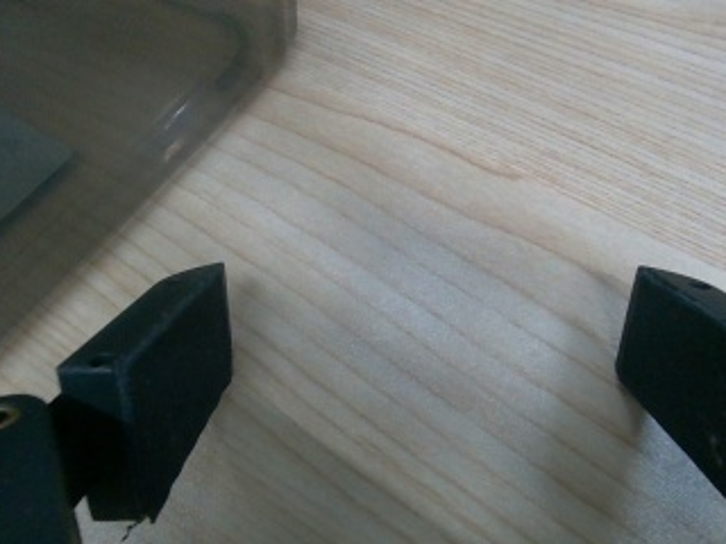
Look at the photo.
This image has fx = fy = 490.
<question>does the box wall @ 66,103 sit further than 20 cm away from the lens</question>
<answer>no</answer>
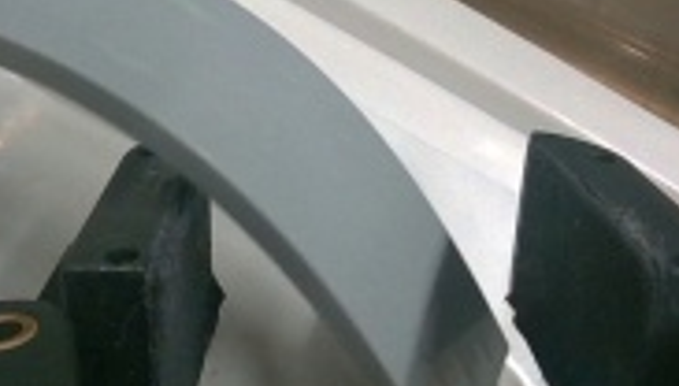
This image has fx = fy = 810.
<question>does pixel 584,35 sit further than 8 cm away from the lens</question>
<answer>yes</answer>
